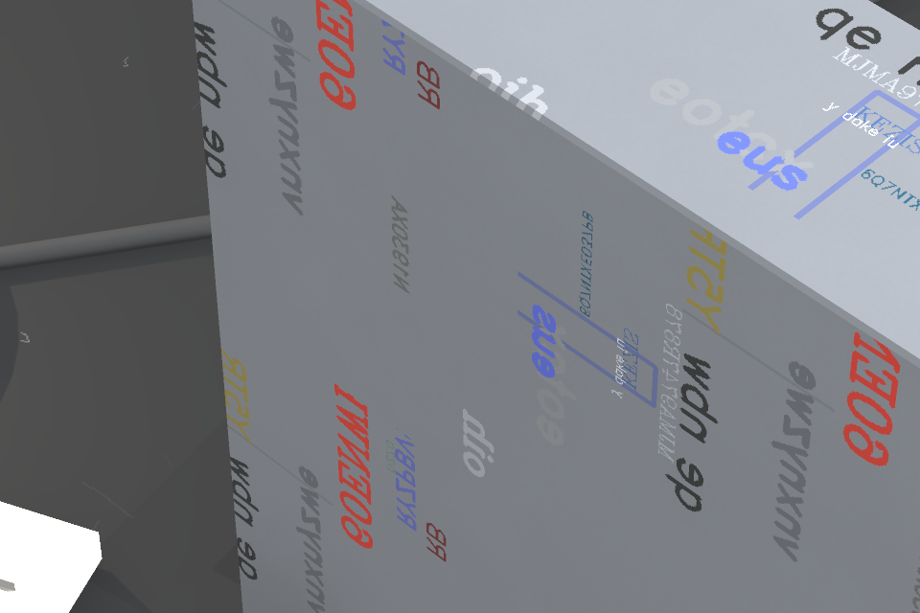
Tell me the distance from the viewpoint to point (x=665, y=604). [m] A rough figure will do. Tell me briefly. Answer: 0.57 m.
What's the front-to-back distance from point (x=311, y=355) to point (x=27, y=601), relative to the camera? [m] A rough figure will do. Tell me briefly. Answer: By about 0.20 m.
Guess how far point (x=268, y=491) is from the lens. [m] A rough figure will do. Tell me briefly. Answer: It's roughly 0.66 m from the lens.
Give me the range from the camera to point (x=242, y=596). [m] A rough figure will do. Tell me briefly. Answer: Close to 0.69 m.
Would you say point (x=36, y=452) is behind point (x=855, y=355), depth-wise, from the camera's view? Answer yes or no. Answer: Yes
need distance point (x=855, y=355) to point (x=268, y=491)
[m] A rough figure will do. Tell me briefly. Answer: Roughly 0.19 m.
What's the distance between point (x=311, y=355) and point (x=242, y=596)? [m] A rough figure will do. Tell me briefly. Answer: Roughly 0.09 m in a straight line.
